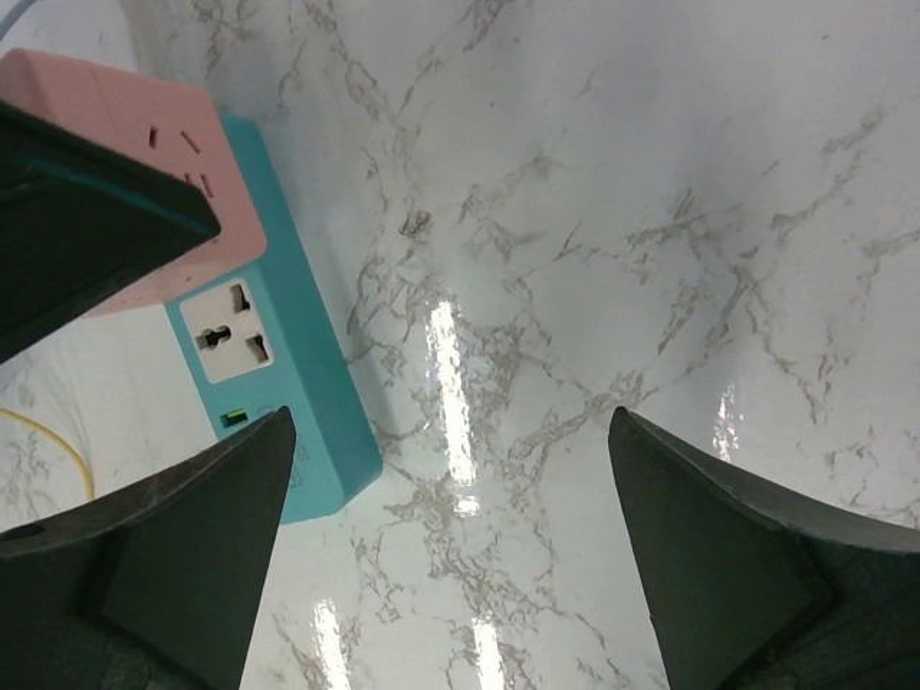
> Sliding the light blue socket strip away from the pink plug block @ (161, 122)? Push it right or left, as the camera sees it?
Right.
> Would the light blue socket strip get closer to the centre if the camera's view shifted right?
No.
